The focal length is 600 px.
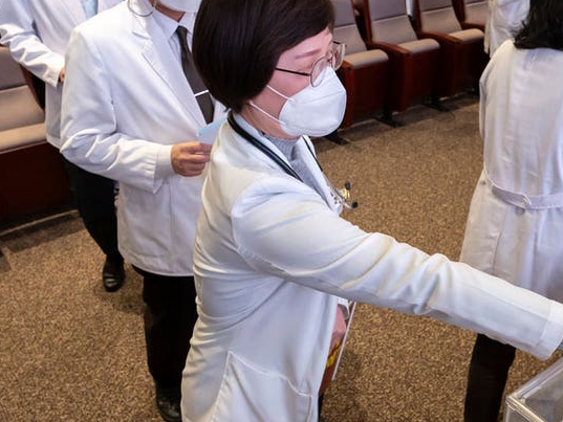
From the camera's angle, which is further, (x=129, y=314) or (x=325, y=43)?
(x=129, y=314)

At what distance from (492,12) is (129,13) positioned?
3.08 m

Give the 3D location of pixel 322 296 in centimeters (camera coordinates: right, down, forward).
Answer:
(8, 16, 117)

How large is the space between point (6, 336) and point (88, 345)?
1.20 ft

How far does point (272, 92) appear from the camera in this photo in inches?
40.5

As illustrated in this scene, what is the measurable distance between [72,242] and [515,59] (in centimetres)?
262

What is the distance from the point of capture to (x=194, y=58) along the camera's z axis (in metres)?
1.04

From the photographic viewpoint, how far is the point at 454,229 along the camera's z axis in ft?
10.6

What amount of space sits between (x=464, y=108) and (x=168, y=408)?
3435mm

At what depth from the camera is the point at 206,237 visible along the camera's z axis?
3.63 ft

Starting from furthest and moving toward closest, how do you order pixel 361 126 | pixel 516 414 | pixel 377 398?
pixel 361 126 > pixel 377 398 > pixel 516 414

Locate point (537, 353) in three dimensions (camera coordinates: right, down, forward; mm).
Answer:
(391, 218, 893)

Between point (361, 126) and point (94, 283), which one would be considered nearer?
point (94, 283)

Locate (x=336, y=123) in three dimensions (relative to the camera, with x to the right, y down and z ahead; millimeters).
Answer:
(106, -168, 1142)

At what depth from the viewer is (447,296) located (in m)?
0.90

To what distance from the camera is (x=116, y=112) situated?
1770 millimetres

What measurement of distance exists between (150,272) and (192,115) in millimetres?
516

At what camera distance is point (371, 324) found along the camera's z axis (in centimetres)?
264

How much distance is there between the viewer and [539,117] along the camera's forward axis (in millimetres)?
1416

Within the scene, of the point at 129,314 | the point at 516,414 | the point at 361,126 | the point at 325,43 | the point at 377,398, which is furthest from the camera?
the point at 361,126

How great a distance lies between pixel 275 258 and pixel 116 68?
950 millimetres

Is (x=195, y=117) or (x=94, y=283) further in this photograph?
(x=94, y=283)

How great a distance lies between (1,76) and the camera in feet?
11.4
